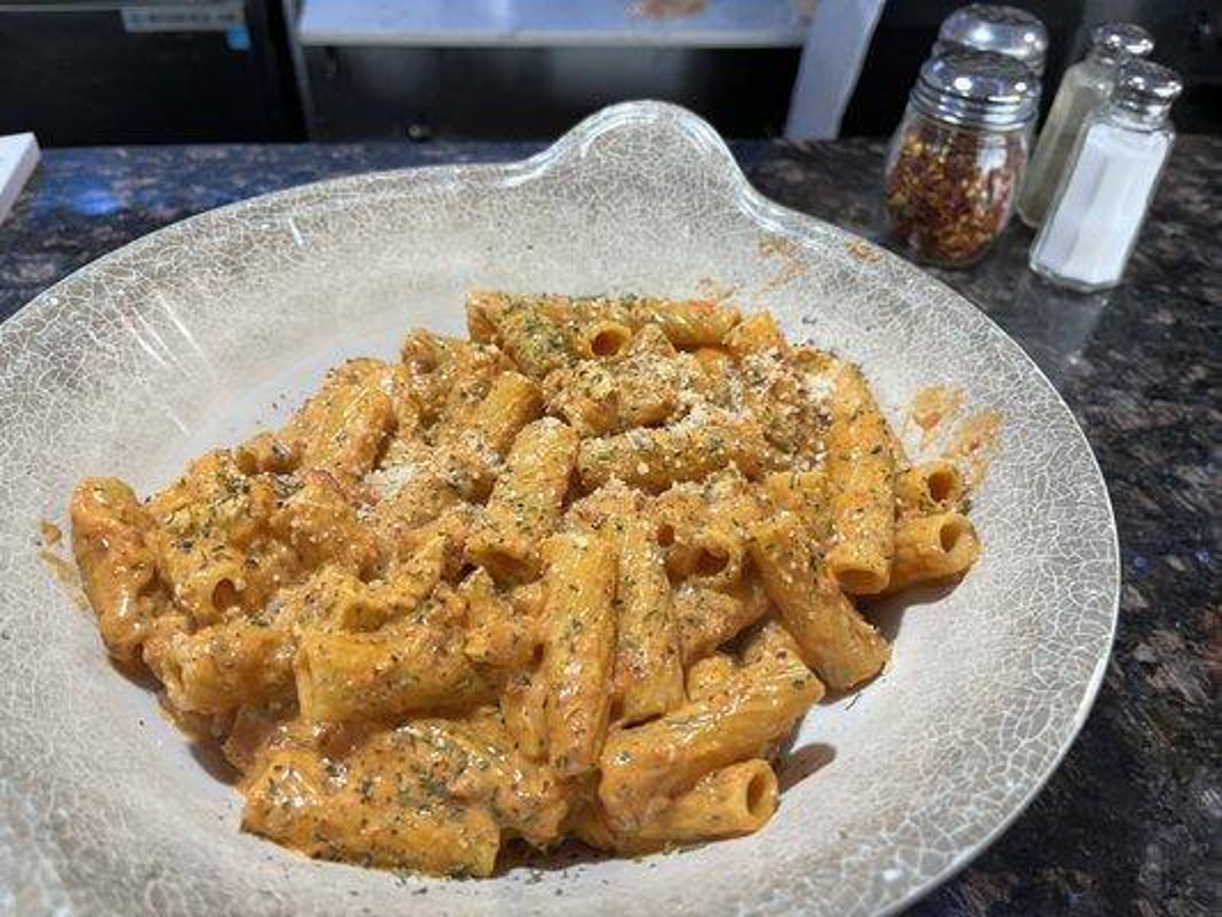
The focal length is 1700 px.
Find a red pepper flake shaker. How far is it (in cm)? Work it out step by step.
Pixel: (959, 154)
Edge pixels: (929, 262), (989, 53)
Size in the image = sqrt((989 - 929)^2 + (262 - 53)^2) = 217 px
Physical size: about 9.3 cm
Depth = focal length * physical size / size in the image = 1700 * 9.3 / 217 = 72.9 cm
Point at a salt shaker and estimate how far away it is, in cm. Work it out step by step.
Pixel: (1108, 182)
Edge pixels: (1064, 285), (1158, 67)
Size in the image = sqrt((1158 - 1064)^2 + (285 - 67)^2) = 237 px
Physical size: about 10.1 cm
Depth = focal length * physical size / size in the image = 1700 * 10.1 / 237 = 72.4 cm
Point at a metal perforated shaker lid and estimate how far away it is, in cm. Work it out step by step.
Pixel: (977, 90)
Edge pixels: (915, 85), (1037, 95)
Size in the image = sqrt((1037 - 915)^2 + (95 - 85)^2) = 122 px
Physical size: about 5.0 cm
Depth = focal length * physical size / size in the image = 1700 * 5.0 / 122 = 69.7 cm
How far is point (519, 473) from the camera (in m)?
0.581
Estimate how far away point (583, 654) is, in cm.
52.5
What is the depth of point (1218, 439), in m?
0.684
